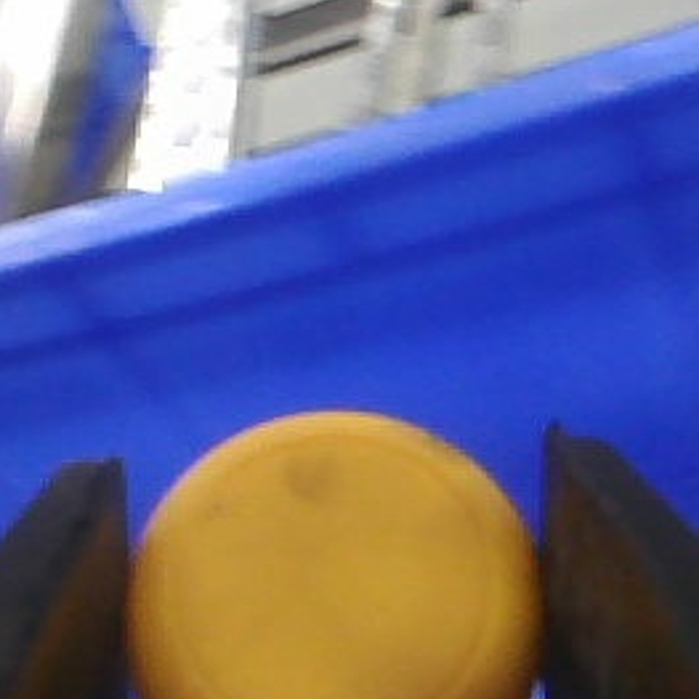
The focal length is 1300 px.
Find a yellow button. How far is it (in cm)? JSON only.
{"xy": [336, 612], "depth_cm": 10.6}
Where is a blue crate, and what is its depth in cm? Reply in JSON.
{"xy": [583, 277], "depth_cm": 30.9}
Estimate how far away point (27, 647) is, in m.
0.083
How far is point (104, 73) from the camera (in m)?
0.692
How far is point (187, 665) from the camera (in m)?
0.105
